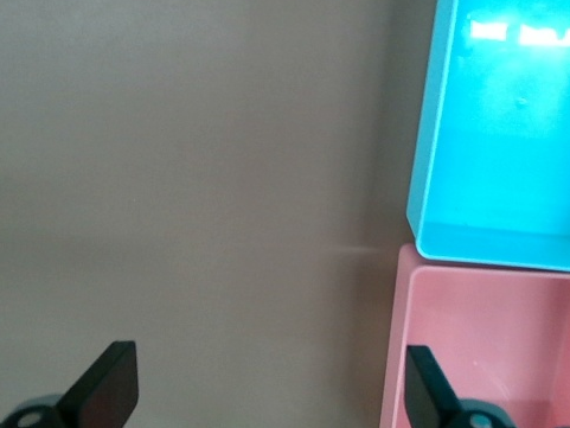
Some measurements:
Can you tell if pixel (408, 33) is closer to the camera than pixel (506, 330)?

Yes.

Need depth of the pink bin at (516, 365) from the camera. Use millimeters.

586mm.

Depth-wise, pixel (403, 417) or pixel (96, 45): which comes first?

Pixel (96, 45).

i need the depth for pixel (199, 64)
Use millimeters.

508mm.

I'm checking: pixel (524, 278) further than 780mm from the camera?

No.

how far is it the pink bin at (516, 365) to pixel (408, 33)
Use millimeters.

437mm.

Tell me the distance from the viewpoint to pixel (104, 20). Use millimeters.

501mm.

